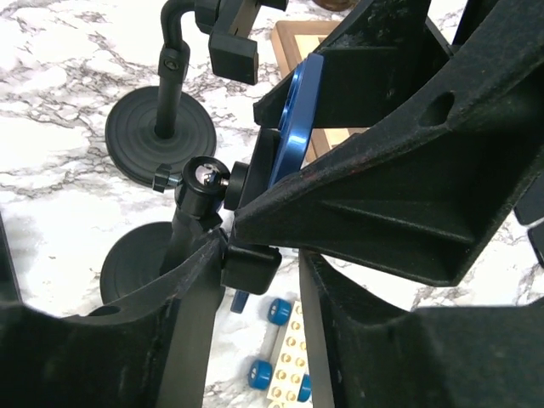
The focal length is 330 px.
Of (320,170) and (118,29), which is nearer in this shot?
(320,170)

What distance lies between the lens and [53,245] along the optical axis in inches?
11.85

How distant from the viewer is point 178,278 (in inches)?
3.86

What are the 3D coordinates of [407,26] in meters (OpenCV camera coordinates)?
(0.057, -0.078, 0.141)

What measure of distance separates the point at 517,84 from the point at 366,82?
3.92 inches

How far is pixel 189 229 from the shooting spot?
0.632 feet

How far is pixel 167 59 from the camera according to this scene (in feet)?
0.724

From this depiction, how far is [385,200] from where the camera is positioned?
10.6 centimetres

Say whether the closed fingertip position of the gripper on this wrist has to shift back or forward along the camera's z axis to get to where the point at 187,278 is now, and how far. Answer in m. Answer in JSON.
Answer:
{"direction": "back", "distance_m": 0.051}

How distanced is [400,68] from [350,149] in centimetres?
8.6

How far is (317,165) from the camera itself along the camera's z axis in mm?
102

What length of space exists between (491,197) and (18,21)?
43.6 centimetres

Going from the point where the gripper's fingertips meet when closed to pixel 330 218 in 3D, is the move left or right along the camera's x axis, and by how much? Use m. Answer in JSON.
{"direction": "right", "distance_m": 0.025}

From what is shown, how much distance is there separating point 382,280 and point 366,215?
34.5cm

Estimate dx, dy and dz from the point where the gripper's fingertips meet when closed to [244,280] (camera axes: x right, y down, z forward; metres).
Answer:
(-0.007, 0.013, 0.000)

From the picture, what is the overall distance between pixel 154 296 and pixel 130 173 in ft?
0.900

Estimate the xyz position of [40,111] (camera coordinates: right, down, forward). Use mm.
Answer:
(-227, -94, 320)

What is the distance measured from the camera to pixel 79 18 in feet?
1.155

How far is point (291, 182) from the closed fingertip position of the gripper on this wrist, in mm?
52

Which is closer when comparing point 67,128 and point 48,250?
point 48,250

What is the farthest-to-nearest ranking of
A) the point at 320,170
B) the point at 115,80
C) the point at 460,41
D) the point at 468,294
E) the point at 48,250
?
the point at 468,294 > the point at 115,80 > the point at 48,250 > the point at 460,41 > the point at 320,170

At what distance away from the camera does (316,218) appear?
0.372ft

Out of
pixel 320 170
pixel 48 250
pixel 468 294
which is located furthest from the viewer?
pixel 468 294

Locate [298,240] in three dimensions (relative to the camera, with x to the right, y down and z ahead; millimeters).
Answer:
(9, 12, 124)

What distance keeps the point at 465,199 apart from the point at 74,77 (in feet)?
1.239

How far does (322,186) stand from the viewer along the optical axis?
0.336 feet
